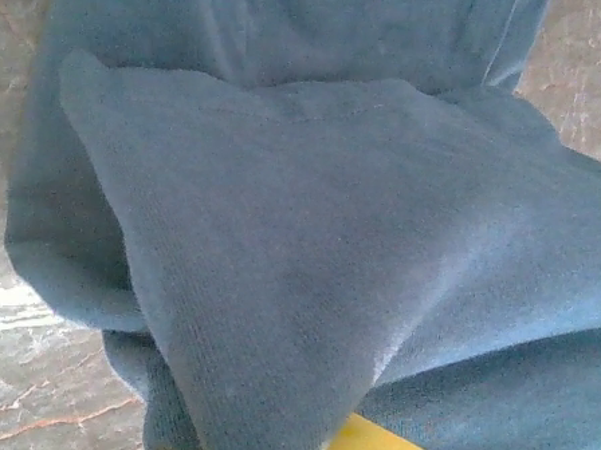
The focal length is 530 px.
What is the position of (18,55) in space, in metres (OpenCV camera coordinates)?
(-0.096, -0.058, 0.175)

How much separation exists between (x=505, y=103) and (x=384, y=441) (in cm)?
19.8

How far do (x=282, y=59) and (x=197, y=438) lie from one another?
175 mm

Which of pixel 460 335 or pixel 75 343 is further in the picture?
pixel 75 343

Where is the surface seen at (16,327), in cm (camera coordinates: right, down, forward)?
(-11.6, 4.2, 20.7)

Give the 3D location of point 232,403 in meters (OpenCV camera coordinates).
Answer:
(-0.009, 0.023, 0.066)

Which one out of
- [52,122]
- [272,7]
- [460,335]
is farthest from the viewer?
[272,7]

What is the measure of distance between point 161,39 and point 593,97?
10.51 inches

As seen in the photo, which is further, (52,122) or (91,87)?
(52,122)

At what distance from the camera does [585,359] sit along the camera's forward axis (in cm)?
15.6

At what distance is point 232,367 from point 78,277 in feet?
0.441

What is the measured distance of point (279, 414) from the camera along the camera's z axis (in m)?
0.067

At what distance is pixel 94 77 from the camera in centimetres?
16.3

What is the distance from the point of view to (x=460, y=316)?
115 millimetres

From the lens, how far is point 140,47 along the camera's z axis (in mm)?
181

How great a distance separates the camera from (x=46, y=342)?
215 millimetres

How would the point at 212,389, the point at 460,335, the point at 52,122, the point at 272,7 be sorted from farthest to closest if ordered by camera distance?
the point at 272,7 > the point at 52,122 > the point at 460,335 > the point at 212,389

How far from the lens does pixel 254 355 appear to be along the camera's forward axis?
0.072 m

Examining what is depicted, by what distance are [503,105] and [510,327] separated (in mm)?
142

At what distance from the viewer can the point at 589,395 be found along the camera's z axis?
0.156 m

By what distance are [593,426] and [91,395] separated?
19.9 centimetres

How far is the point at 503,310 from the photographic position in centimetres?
12.1
